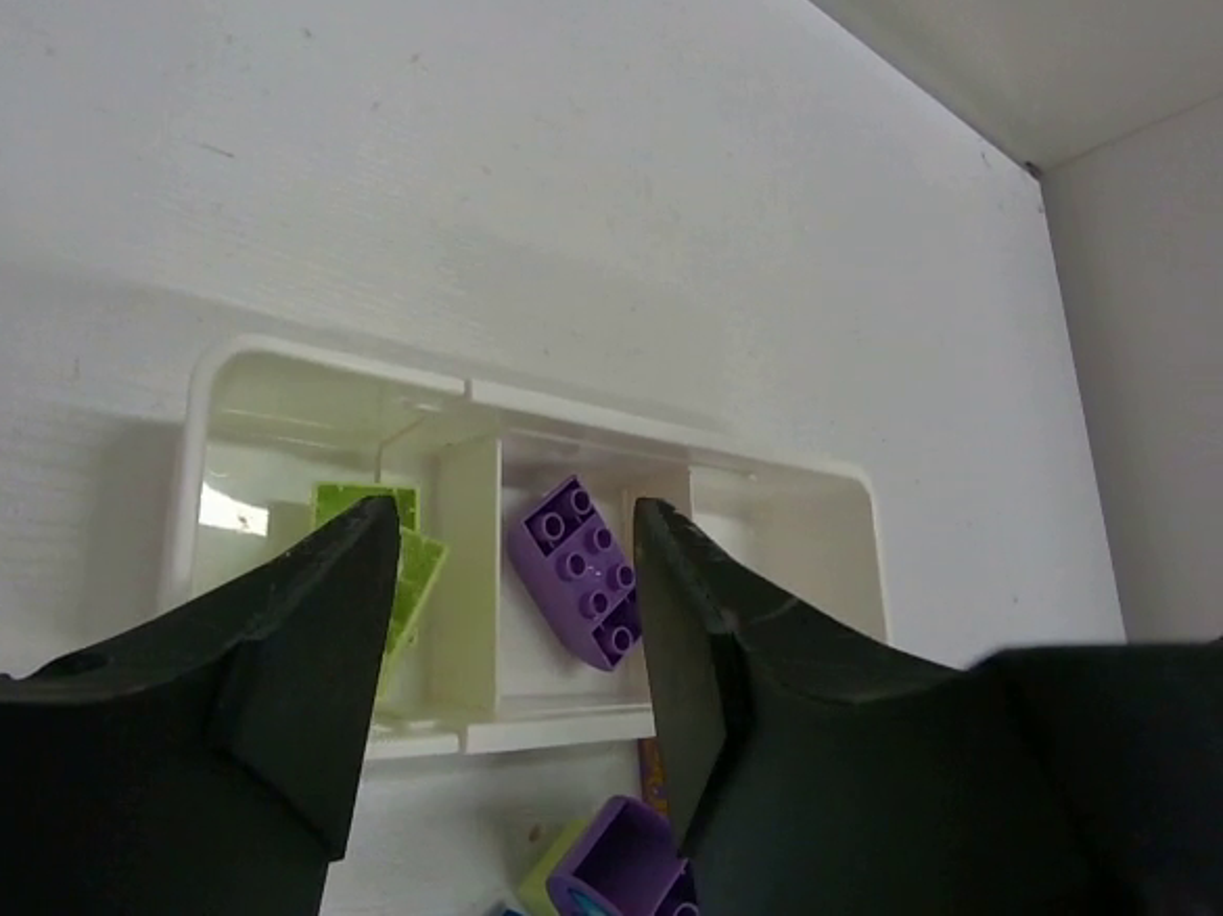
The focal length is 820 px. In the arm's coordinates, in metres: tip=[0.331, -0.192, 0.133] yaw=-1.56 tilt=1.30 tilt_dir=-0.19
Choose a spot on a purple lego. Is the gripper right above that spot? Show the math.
Purple lego: pixel (565, 555)
Going straight down, the gripper lands at: (287, 595)
Gap right in the image ~ 0.086 m
Gap up in the image ~ 0.018 m
Image right, in the arm's axes = (cos(yaw), sin(yaw)) = (cos(-1.56), sin(-1.56)) = (0.011, -1.000)
Image up, in the arm's axes = (-sin(yaw), cos(yaw)) = (1.000, 0.011)
Move = gap right * image right + gap up * image up = 0.086 * (0.011, -1.000) + 0.018 * (1.000, 0.011) = (0.019, -0.086) m
Target = tip + move = (0.331, -0.192) + (0.019, -0.086) = (0.350, -0.278) m
Length of the move = sqrt(0.019**2 + (-0.086)**2) = 0.088 m
Lined up (within 0.02 m)? 0.088 >= 0.02, so no
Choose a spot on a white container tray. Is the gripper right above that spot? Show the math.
White container tray: pixel (287, 419)
Going straight down, the gripper lands at: (287, 595)
Gap right in the image ~ -0.014 m
Gap up in the image ~ 0.046 m
Image right, in the arm's axes = (cos(yaw), sin(yaw)) = (cos(-1.56), sin(-1.56)) = (0.011, -1.000)
Image up, in the arm's axes = (-sin(yaw), cos(yaw)) = (1.000, 0.011)
Move = gap right * image right + gap up * image up = -0.014 * (0.011, -1.000) + 0.046 * (1.000, 0.011) = (0.046, 0.015) m
Target = tip + move = (0.331, -0.192) + (0.046, 0.015) = (0.377, -0.177) m
Length of the move = sqrt(0.046**2 + 0.015**2) = 0.048 m
Lined up (within 0.02 m)? 0.048 >= 0.02, so no
